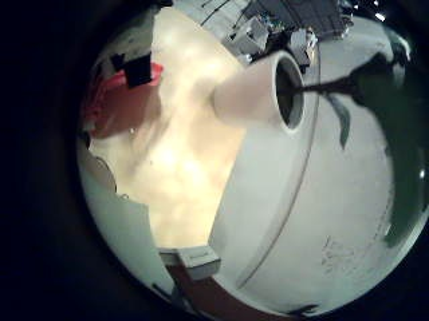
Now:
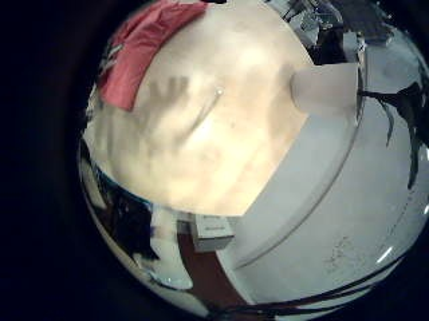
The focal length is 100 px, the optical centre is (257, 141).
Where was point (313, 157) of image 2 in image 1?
[273, 166]
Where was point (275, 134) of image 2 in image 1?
[205, 158]
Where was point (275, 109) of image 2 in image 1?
[196, 132]
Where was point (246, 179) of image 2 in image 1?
[188, 212]
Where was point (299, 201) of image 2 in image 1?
[270, 213]
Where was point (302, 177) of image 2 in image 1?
[266, 188]
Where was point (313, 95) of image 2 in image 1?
[230, 109]
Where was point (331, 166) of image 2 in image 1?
[294, 172]
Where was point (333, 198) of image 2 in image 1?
[303, 204]
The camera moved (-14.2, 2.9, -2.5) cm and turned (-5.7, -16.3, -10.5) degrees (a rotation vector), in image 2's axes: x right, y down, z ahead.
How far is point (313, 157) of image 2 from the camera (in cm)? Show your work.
Match in image 1: (273, 166)
Lens distortion: too large to triangulate
Depth ≈ 72.6 cm
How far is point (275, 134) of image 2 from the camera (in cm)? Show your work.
Match in image 1: (205, 158)
Lens distortion: too large to triangulate
Depth ≈ 34.6 cm
